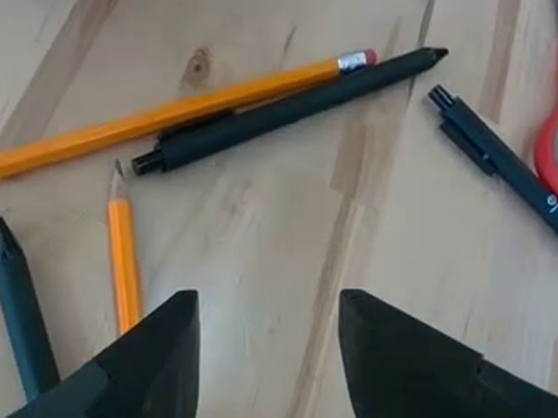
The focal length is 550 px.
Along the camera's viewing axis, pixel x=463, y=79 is 24.5 centimetres out.
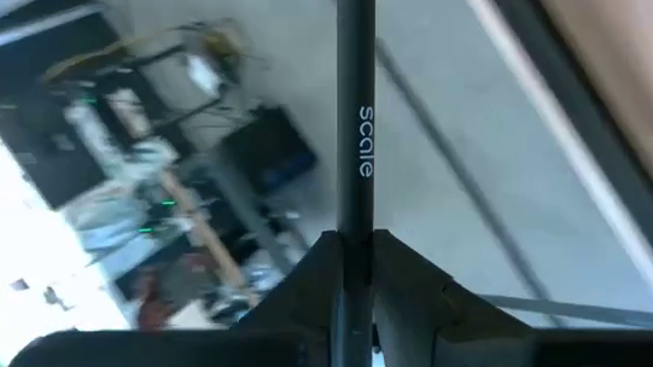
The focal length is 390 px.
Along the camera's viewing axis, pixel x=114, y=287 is 322.7 centimetres out.
